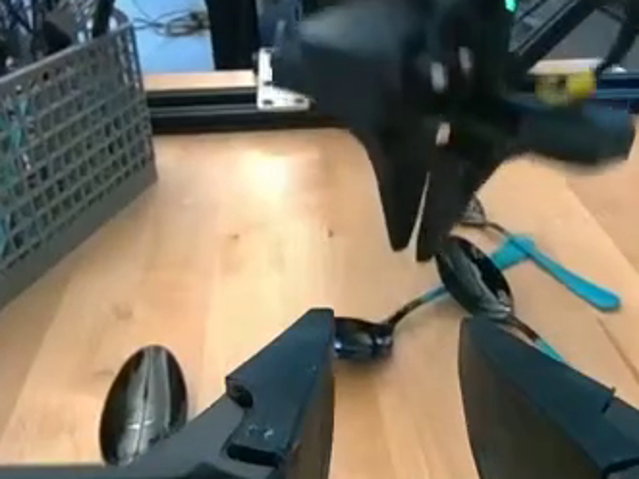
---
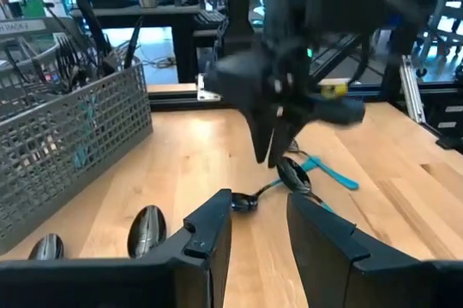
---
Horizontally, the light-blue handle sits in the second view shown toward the right.
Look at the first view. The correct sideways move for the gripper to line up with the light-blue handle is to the right.
